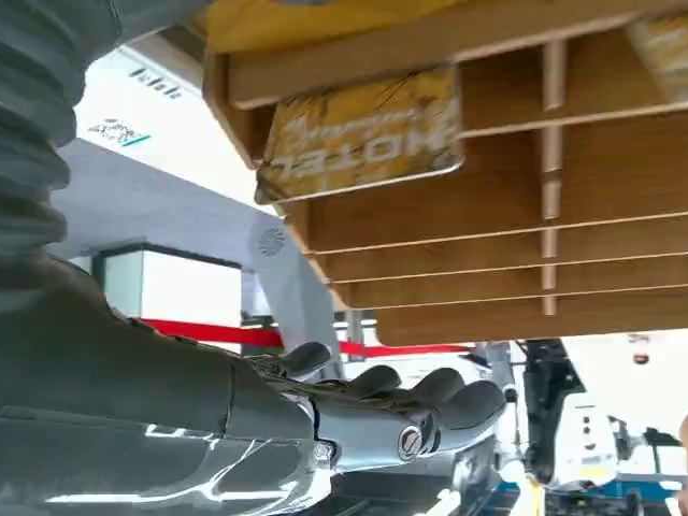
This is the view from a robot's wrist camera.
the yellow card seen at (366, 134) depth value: 4.7 inches
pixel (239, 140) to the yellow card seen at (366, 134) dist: 2.1 inches
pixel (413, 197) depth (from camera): 7.7 inches
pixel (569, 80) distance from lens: 5.3 inches
